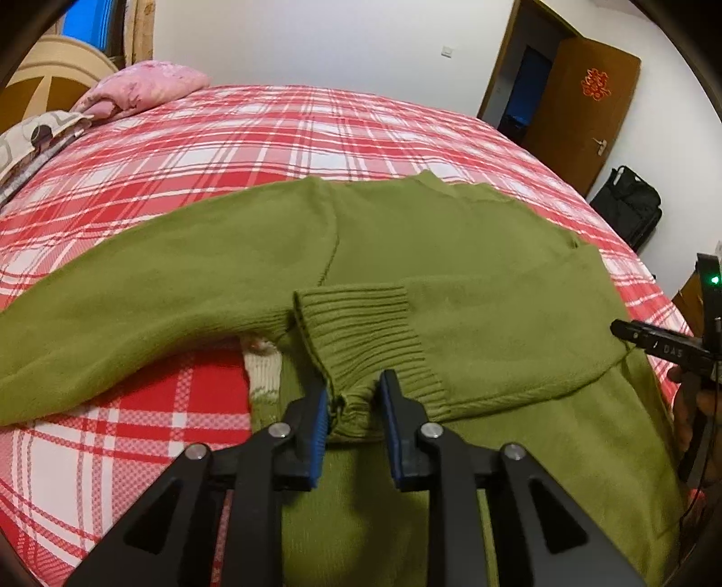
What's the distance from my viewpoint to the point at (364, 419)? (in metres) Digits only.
0.104

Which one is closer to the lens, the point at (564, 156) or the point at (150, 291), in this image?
point at (150, 291)

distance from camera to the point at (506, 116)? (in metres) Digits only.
2.884

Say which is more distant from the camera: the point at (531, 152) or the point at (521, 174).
point at (531, 152)

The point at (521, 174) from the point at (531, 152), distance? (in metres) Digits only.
2.457

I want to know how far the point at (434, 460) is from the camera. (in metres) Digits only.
0.067

